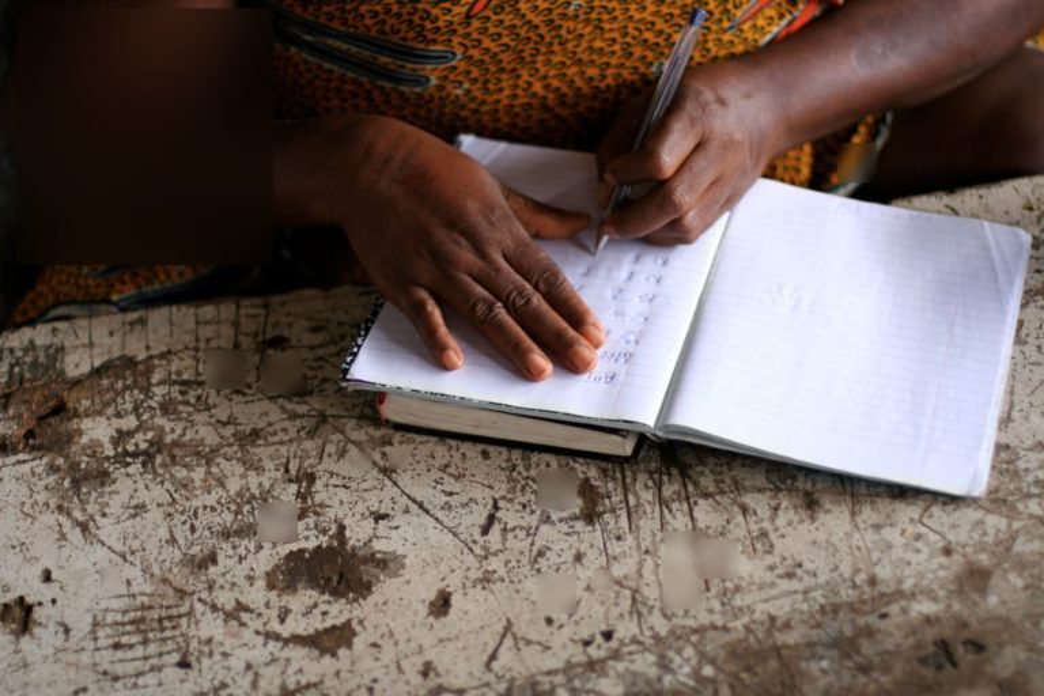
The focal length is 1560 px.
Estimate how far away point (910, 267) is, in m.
0.755
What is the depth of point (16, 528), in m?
0.708
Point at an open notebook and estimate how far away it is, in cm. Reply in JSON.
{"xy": [751, 337], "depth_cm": 72.2}
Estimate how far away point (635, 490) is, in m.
0.700
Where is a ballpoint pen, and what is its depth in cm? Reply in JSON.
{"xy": [659, 102], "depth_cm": 77.0}
